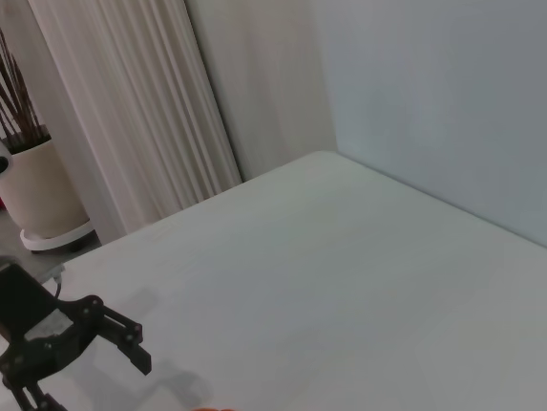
Find the difference in distance from the camera, point (100, 175) versus point (411, 54). Use m. Just the number.
1.18

what's the real distance point (101, 71) to point (100, 175)
Use m. Just the number.
0.33

Point (101, 71): more than 4 metres from the lens or not?
No

